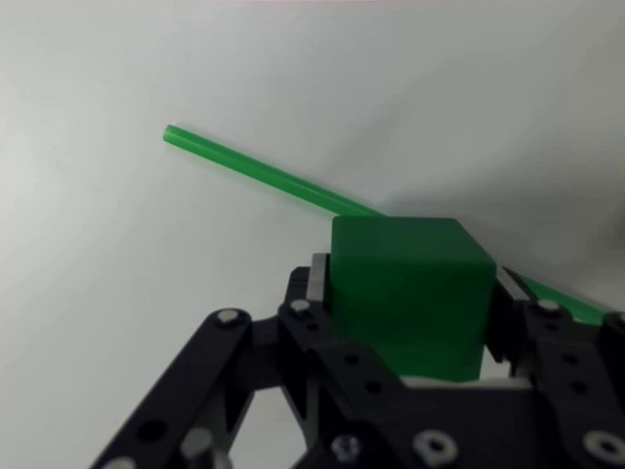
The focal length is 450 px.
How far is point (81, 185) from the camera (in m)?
0.21
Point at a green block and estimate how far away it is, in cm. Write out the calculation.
Pixel: (413, 269)
Opposite edges: (331, 291), (488, 302)
Apparent span = √((488 - 331)² + (302 - 291)²) = 157 px
Physical span ≈ 5.2 cm
Distance = focal length · physical span / apparent span = 450 · 5.2 / 157 = 14.9 cm
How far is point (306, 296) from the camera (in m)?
0.14
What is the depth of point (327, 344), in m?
0.10
